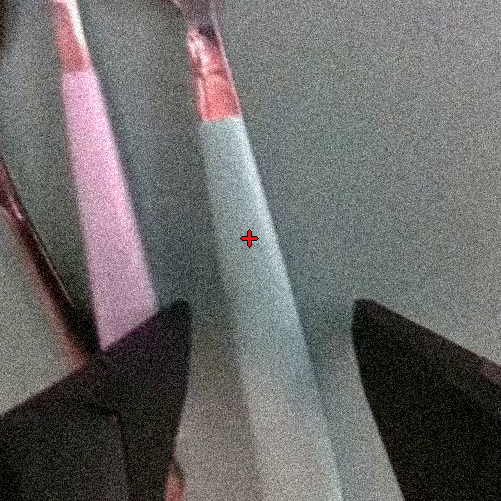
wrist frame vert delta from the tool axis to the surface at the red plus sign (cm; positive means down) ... -2
